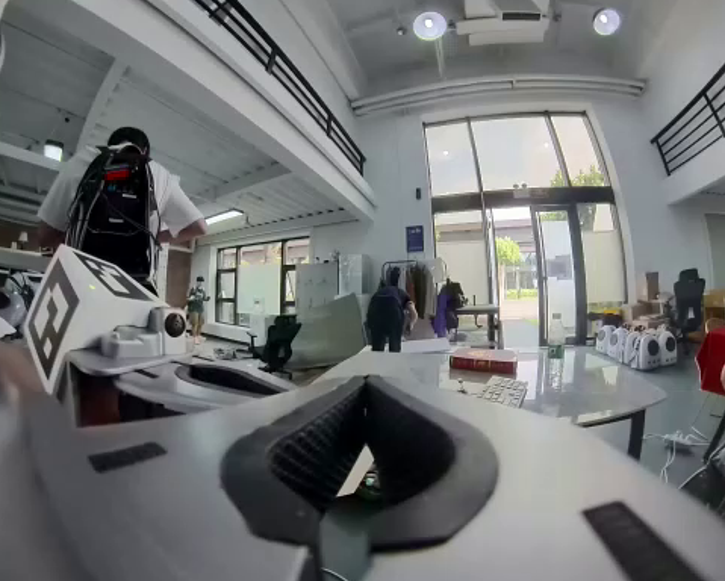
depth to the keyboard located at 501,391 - 624 millimeters
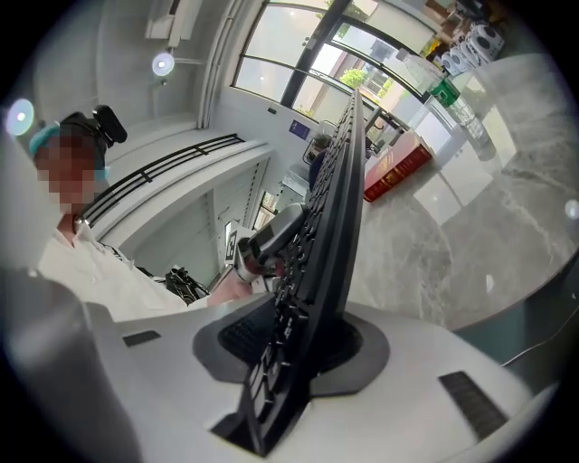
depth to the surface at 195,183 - 2117 millimeters
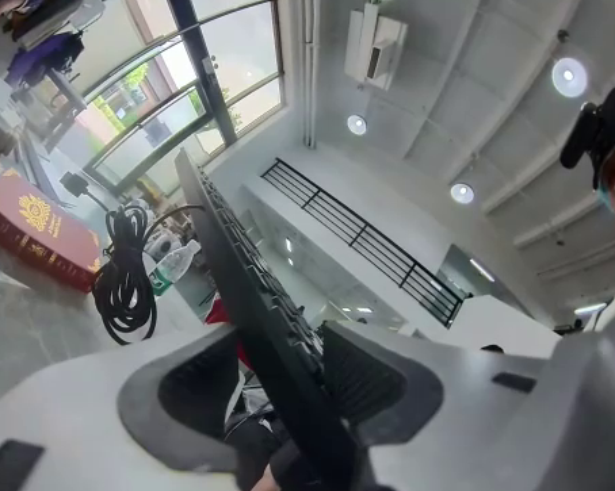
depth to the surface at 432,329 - 2187 millimeters
